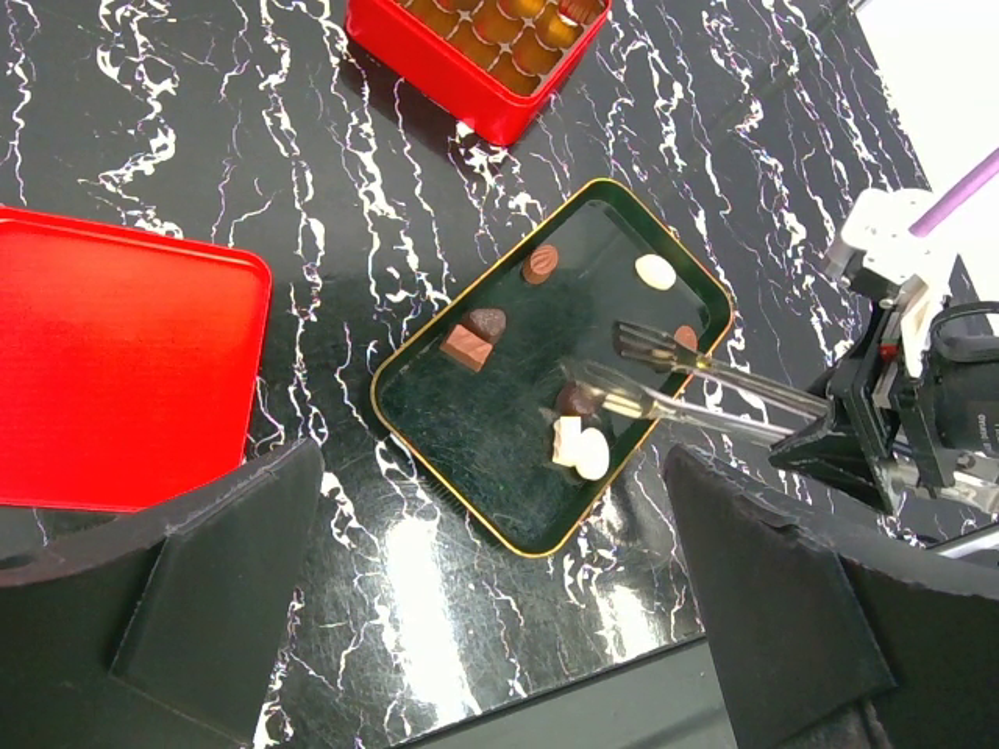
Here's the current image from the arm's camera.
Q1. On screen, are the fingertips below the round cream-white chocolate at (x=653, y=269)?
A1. Yep

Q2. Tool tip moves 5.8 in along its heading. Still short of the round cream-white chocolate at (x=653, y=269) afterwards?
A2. Yep

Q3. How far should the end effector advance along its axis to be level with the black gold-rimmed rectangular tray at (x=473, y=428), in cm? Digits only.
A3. 18.8

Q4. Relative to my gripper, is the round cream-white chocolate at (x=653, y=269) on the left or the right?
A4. right

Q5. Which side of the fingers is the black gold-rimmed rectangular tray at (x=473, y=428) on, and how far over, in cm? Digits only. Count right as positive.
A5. -2.0

